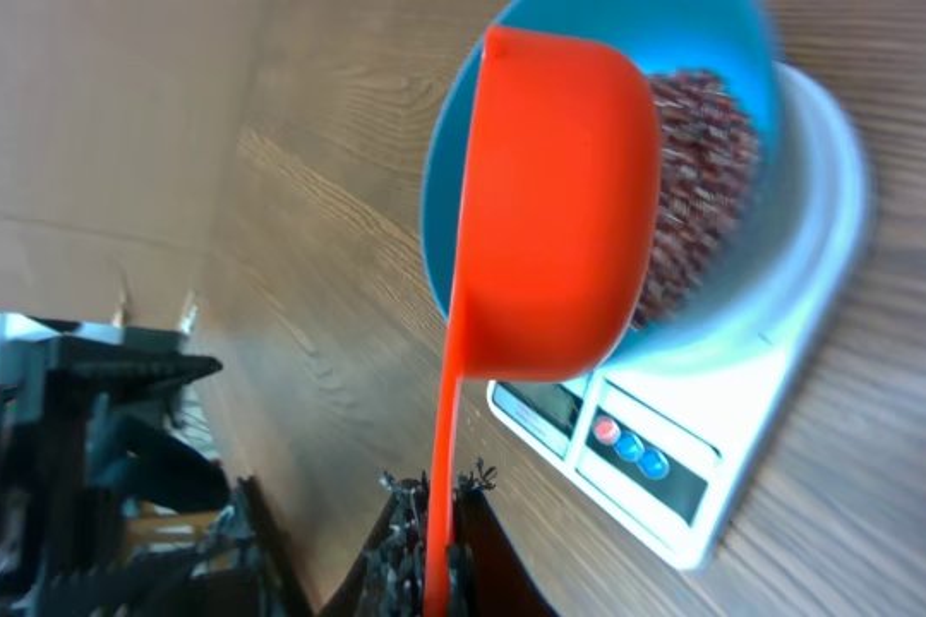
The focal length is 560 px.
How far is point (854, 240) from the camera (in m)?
0.208
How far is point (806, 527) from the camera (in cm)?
22.3
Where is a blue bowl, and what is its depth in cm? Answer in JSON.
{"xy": [674, 35], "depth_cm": 23.1}
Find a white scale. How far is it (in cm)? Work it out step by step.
Pixel: (652, 427)
Opposite edges: (582, 489), (866, 178)
Apparent size = √((866 − 582)² + (489 − 178)²) = 421 px
Physical size ≈ 18.7 cm
Distance from the camera = focal length × physical size / apparent size = 560 × 18.7 / 421 = 24.9 cm
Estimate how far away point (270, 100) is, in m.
0.793
